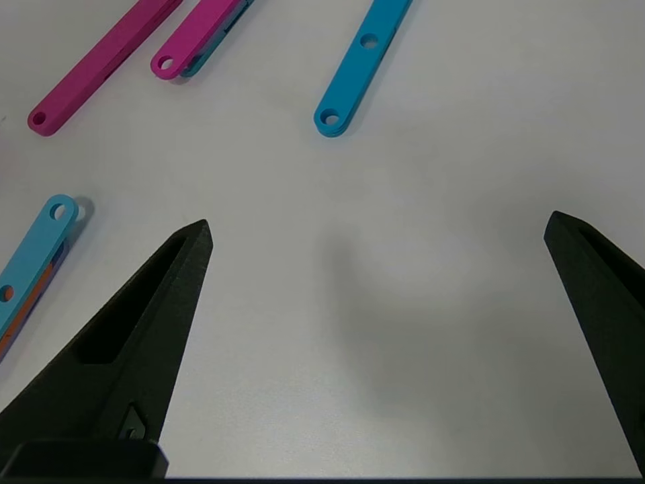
Which is at less depth: the surface at (108, 417) or the surface at (119, 128)?
surface at (108, 417)
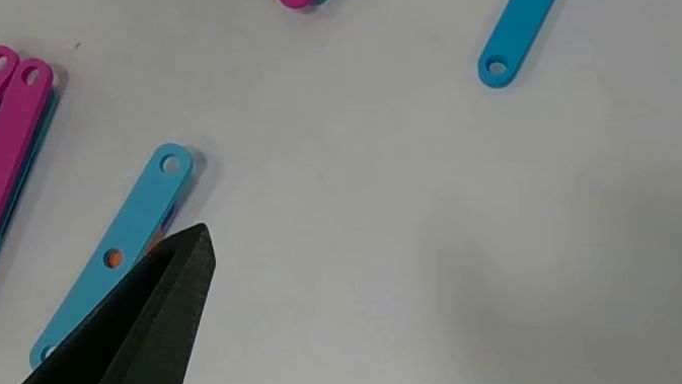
Which is at less depth: the surface at (577, 324) or the surface at (68, 101)?
surface at (577, 324)
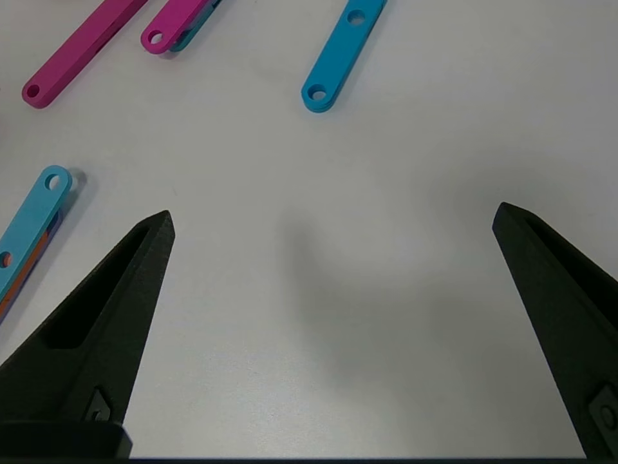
Which is at less depth: the surface at (399, 140) or the surface at (534, 340)?
surface at (534, 340)
